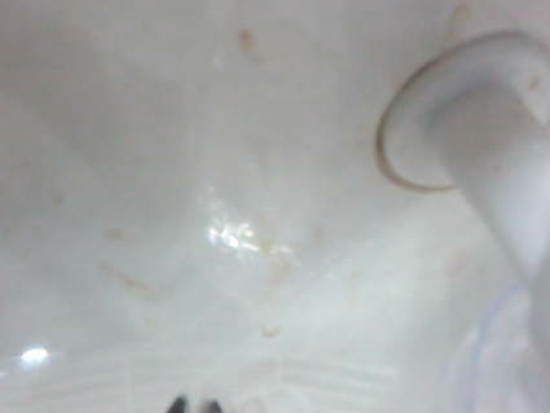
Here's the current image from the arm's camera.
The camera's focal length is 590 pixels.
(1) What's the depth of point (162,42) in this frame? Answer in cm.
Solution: 7.6 cm
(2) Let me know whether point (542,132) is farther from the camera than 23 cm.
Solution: no
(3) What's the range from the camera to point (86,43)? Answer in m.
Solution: 0.074 m
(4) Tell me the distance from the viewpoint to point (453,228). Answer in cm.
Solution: 12.2 cm
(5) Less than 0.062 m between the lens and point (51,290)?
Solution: no
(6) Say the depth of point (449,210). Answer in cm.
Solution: 11.8 cm
